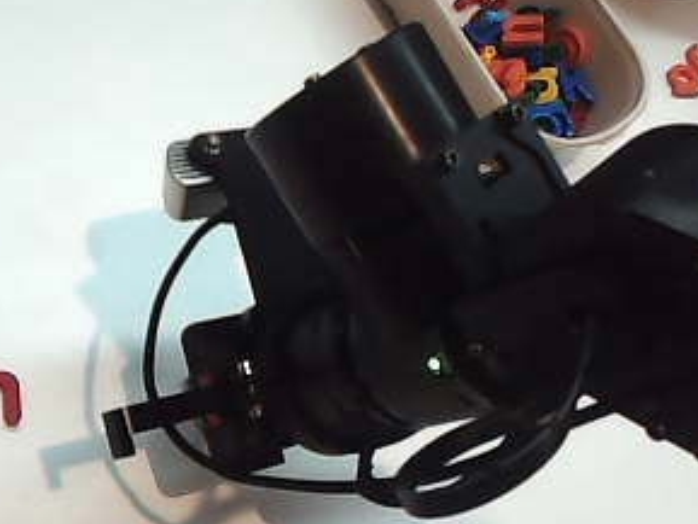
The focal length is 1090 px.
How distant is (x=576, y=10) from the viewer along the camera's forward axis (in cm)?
65.8

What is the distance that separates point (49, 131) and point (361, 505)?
229 millimetres

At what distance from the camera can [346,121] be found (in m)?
0.299

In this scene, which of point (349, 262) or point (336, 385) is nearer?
point (349, 262)

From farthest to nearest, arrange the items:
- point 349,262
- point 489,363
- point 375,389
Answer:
point 375,389 → point 349,262 → point 489,363

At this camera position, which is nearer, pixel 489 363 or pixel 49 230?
pixel 489 363

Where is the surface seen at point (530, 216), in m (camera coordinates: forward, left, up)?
(0.298, -0.048, 0.012)

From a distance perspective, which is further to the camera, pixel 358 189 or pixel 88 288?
pixel 88 288

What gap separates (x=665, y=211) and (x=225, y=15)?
384mm

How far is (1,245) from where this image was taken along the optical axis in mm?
482

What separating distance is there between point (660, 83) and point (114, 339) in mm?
409

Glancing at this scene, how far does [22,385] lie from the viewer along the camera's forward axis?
0.458 meters

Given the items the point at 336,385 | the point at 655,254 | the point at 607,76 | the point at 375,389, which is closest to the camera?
the point at 655,254

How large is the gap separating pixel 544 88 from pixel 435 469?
1.224ft

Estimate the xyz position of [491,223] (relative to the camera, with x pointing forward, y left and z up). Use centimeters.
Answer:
(29.4, -3.7, 1.0)

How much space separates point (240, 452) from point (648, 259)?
0.640ft

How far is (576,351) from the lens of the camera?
10.30 inches

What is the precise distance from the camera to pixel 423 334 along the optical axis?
0.301 metres

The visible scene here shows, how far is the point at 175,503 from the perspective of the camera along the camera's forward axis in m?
0.462

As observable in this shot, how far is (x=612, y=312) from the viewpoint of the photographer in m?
0.256

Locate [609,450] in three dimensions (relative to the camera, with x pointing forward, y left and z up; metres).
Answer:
(0.573, -0.136, -0.098)

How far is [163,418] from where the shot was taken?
1.252 ft

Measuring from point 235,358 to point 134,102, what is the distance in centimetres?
19.2
